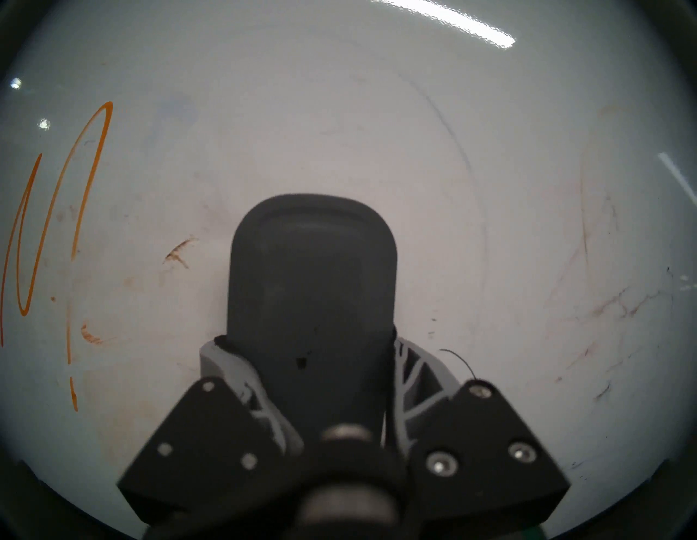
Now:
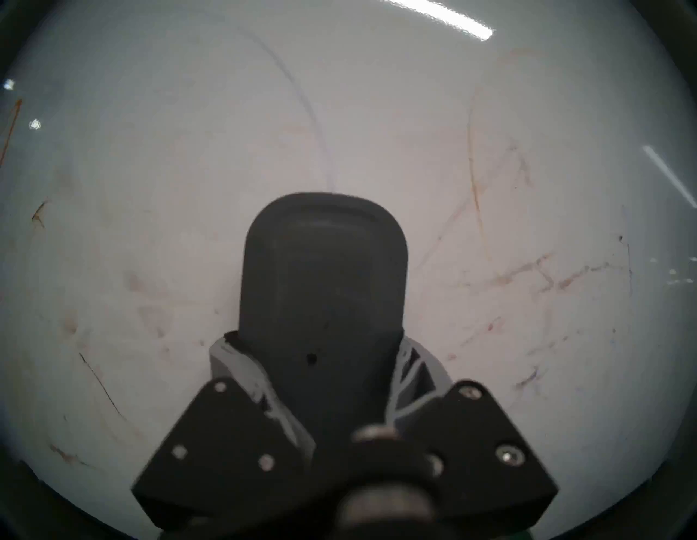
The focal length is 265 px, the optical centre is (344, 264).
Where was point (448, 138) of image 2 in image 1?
[568, 191]
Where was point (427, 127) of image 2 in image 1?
[555, 181]
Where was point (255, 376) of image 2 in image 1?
on the gripper
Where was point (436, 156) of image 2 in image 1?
[561, 207]
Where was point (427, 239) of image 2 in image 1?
[553, 280]
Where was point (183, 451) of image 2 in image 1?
on the gripper
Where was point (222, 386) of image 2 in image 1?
on the gripper
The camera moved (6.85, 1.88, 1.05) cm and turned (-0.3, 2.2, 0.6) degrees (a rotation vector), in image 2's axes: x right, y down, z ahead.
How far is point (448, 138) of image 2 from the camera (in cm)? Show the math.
In image 1: (568, 191)
Lens distortion: too large to triangulate
Depth ≈ 12.3 cm
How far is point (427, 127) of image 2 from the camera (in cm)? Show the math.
In image 1: (555, 181)
Lens distortion: too large to triangulate
Depth ≈ 12.1 cm
